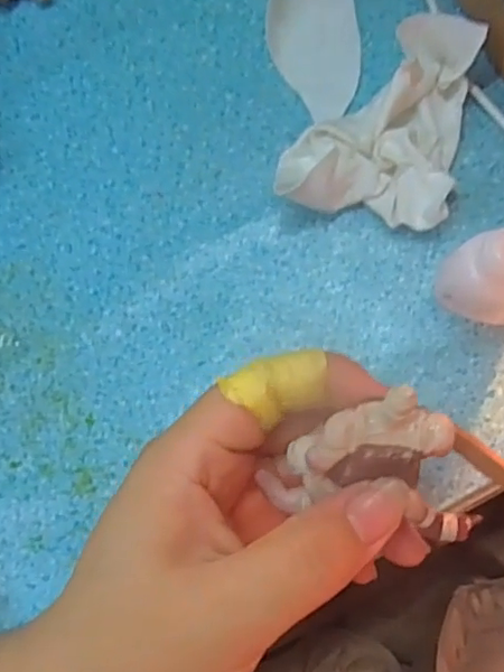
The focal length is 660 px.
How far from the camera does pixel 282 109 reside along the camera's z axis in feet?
0.920

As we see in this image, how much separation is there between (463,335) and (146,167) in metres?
0.149

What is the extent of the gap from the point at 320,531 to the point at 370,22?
21.8cm

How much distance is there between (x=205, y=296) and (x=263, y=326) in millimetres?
28

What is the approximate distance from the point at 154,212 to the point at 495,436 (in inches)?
6.51

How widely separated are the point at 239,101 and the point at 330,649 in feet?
1.121

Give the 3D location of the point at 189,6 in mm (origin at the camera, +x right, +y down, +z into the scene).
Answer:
(-26, -143, 295)

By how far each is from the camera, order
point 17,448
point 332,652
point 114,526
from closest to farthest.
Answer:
1. point 114,526
2. point 17,448
3. point 332,652

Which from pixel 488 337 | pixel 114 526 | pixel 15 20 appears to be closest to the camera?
pixel 114 526

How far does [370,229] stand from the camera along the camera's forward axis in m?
0.266

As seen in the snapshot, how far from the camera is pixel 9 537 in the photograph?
0.270 metres

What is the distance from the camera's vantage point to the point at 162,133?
0.288m

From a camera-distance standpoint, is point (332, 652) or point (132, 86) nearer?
point (132, 86)

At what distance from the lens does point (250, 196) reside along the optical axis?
0.907 ft

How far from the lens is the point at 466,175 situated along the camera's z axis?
263mm

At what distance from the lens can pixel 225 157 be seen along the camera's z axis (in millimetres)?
281

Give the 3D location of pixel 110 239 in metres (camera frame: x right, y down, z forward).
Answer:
(-0.059, -0.040, 0.284)

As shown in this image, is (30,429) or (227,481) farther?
(30,429)

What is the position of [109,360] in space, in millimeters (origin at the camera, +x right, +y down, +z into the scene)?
(-58, 11, 276)

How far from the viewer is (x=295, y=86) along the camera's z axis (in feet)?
0.915

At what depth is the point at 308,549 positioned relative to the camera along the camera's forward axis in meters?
0.159

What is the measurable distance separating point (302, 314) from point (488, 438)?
0.087 metres
